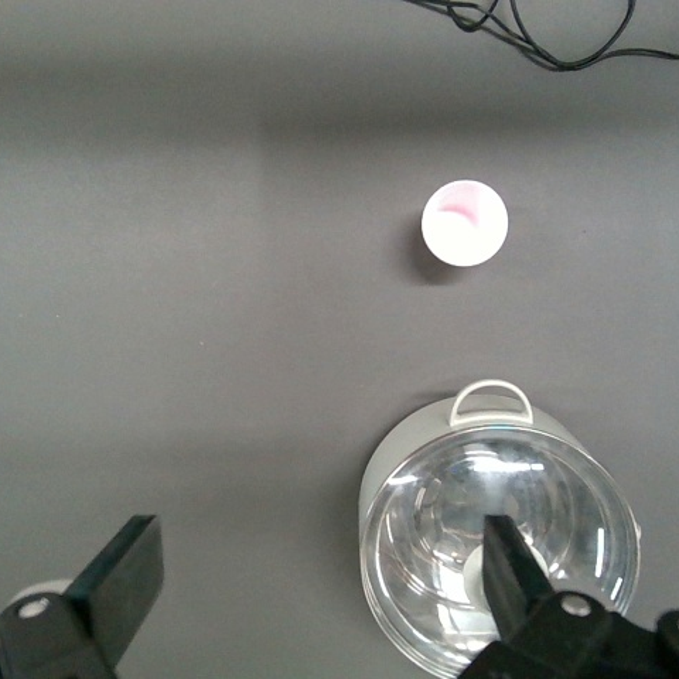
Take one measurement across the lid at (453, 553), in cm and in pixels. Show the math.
Physical size ≈ 23.2 cm
Endpoints: (363, 588), (617, 491)
Size in pixels = √((617 − 363)² + (588 − 491)²) = 272 px
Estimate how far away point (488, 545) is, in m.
0.14
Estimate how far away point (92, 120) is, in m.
0.58
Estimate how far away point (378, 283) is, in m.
0.58
